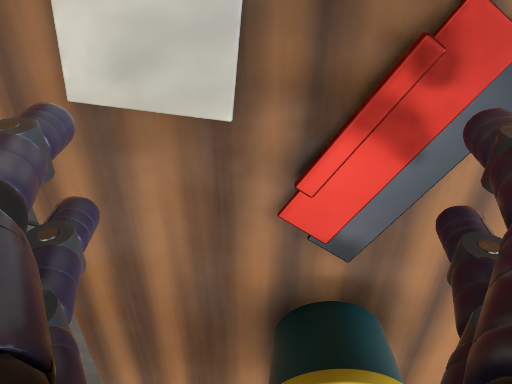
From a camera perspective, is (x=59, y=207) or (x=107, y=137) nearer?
(x=59, y=207)

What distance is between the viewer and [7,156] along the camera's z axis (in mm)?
98

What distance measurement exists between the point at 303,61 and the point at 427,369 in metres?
0.280

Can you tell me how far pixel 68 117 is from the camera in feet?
0.463

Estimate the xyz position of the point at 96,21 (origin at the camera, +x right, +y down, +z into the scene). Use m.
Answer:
(-0.076, -0.082, 0.169)

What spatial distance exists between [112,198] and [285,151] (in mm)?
114

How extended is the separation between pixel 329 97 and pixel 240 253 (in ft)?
0.394

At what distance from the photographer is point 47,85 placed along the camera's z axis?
189mm

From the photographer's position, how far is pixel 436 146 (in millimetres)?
194

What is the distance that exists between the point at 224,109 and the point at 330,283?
0.147m

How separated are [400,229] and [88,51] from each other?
0.207 meters

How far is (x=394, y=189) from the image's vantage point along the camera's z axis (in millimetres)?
209

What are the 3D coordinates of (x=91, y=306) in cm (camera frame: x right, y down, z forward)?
(-13.1, 9.1, 28.0)

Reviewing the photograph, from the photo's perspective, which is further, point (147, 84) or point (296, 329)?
point (296, 329)

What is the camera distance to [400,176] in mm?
205

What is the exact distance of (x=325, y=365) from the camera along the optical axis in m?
0.217

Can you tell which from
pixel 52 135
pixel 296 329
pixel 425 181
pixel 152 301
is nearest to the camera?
pixel 52 135

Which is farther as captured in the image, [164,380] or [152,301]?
[164,380]

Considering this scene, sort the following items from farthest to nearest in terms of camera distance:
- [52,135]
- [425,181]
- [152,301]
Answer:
1. [152,301]
2. [425,181]
3. [52,135]

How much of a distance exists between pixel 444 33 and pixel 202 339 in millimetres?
271

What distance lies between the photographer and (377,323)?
0.861ft

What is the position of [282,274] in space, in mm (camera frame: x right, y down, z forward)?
(19, 59, 253)

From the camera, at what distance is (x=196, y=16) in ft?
0.545
